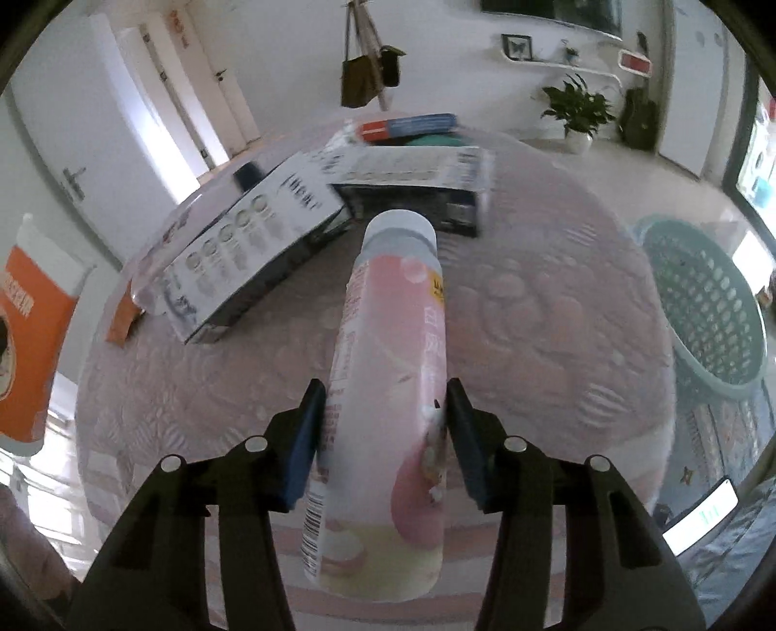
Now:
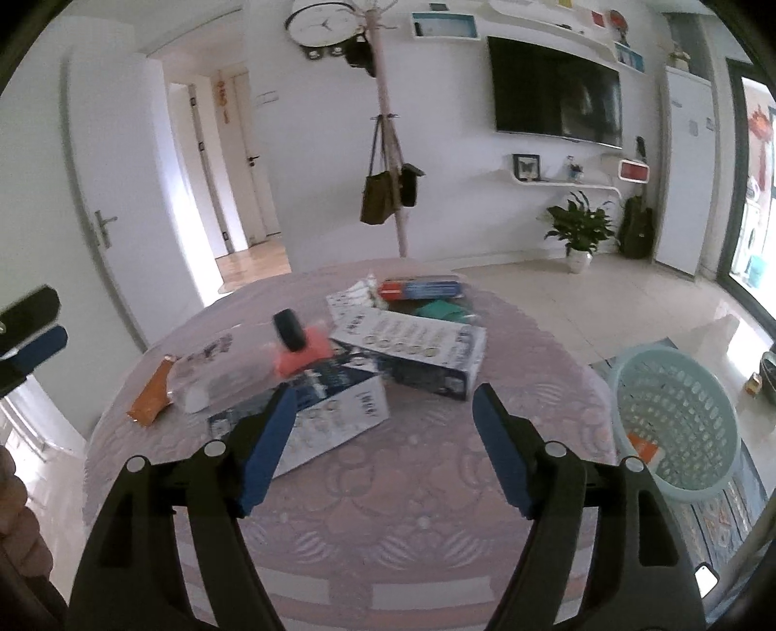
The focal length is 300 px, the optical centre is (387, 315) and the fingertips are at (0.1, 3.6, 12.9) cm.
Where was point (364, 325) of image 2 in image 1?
[343, 163]
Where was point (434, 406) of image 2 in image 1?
[438, 244]
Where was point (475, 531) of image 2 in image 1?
[514, 405]
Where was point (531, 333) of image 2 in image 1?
[547, 170]
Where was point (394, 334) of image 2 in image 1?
[379, 166]
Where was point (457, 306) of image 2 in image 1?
[455, 138]
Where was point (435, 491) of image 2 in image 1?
[453, 356]
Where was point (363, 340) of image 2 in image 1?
[342, 177]
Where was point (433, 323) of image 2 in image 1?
[427, 150]
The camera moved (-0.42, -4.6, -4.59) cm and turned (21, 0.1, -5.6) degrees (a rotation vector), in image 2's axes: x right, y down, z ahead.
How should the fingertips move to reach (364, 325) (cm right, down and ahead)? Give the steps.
Same point in image 1: (343, 163)
Lens distortion: too large to triangulate
Estimated depth ≈ 27.7 cm
Right of the camera = (x - centre x) · depth / focal length = (364 - 387) · 27.7 / 300 = -2.1 cm
Down from the camera = (y - centre y) · depth / focal length = (325 - 315) · 27.7 / 300 = 0.9 cm
Offset = (right, down, depth) - fingertips = (-2.1, 0.9, 27.7) - (0.1, 3.6, 12.9) = (-2.2, -2.7, 14.8) cm
Would closing now pinch that exact spot? no
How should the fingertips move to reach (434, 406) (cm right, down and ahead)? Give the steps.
Same point in image 1: (438, 244)
Lens distortion: too large to triangulate
Estimated depth ≈ 23.2 cm
Right of the camera ≈ 3.8 cm
Down from the camera ≈ 7.4 cm
Offset = (right, down, depth) - fingertips = (3.8, 7.4, 23.2) - (0.1, 3.6, 12.9) = (3.7, 3.8, 10.3) cm
Would closing now pinch that exact spot? no
